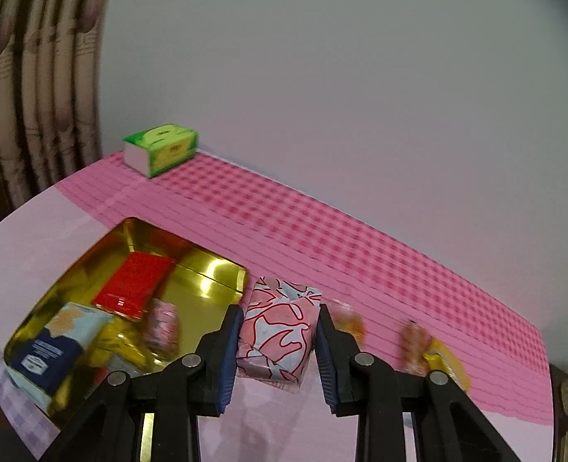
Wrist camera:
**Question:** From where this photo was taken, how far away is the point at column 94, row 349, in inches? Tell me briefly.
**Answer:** 6.9 inches, roughly.

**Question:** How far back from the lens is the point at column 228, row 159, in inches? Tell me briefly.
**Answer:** About 21.5 inches from the camera.

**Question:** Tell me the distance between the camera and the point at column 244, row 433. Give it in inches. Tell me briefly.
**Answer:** Somewhere near 7.0 inches.

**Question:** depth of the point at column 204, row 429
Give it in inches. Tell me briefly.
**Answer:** About 6.7 inches.

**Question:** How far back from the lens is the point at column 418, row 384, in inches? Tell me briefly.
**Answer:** Around 2.5 inches.

